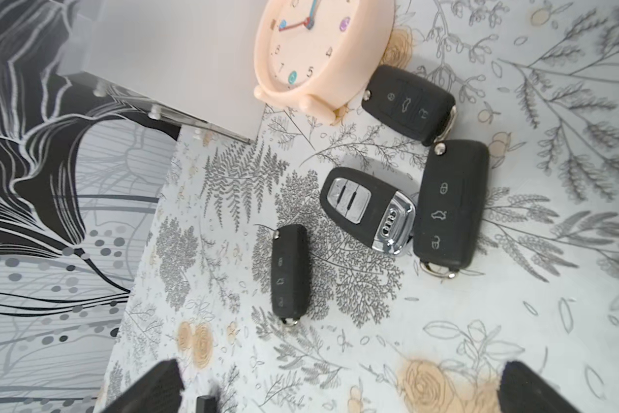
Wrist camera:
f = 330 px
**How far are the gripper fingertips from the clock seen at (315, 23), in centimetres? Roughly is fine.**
24 cm

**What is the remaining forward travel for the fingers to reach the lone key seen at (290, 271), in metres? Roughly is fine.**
0.13 m

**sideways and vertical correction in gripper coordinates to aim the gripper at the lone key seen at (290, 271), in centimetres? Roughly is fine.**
Left by 4 cm, down by 7 cm

